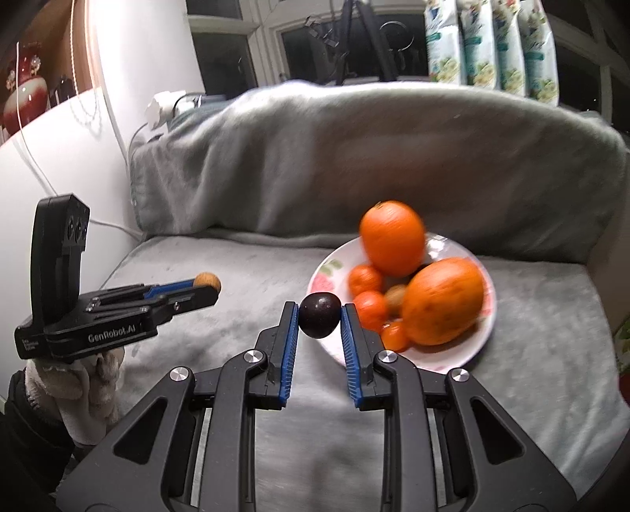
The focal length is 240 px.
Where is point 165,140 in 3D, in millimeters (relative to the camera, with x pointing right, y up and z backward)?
(-229, 164, -291)

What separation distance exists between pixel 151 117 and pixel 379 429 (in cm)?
54.6

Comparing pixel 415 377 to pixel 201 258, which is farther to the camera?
pixel 201 258

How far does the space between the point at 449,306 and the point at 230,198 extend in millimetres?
309

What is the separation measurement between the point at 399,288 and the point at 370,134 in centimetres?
15.2

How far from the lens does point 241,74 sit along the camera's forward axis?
2.535ft

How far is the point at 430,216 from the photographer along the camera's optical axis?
0.255 metres

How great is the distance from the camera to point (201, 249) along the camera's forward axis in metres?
0.376

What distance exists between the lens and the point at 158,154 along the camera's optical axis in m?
0.336

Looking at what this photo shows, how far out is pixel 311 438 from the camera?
143 millimetres

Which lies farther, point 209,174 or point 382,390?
point 209,174

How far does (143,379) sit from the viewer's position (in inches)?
7.66

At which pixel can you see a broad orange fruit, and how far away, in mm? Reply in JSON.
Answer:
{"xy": [443, 301], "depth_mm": 144}

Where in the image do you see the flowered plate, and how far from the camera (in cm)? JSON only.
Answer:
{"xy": [486, 323], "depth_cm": 15.7}

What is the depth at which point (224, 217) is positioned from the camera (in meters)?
0.371

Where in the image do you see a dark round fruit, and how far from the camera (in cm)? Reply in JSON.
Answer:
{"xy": [320, 315], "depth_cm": 11.5}

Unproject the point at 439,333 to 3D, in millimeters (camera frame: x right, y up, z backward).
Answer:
(87, -60, -149)

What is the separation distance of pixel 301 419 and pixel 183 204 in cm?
37.1

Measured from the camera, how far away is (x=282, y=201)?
30.5 cm

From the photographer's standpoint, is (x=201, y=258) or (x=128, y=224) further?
(x=128, y=224)
